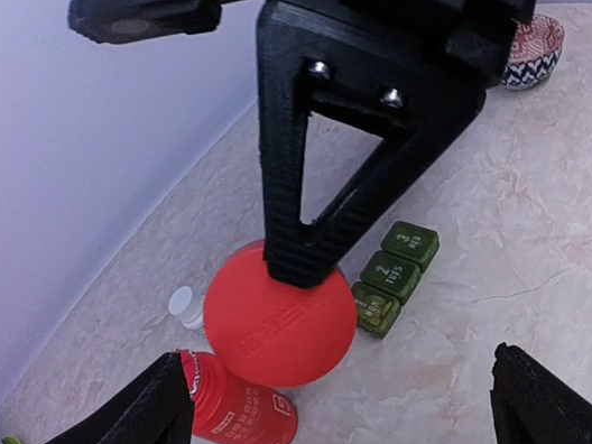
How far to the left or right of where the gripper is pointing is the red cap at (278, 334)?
Probably 0.8 inches left.

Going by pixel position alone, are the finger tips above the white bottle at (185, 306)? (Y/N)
N.

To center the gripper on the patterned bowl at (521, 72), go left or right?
Looks like right.

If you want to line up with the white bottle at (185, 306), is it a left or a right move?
The white bottle at (185, 306)? left.

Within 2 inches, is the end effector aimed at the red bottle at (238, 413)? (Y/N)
N

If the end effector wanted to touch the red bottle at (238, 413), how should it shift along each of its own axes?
Go 2.3 inches left, 4.8 inches down and 2.2 inches forward.

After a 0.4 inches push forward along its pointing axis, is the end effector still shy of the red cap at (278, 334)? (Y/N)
Y

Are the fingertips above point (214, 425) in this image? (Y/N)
Y.

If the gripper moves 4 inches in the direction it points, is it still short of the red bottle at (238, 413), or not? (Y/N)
N

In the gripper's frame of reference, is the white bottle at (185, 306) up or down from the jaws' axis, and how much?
Move the gripper 5.4 inches down.

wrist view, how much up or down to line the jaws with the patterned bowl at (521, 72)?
About 1.1 inches up.

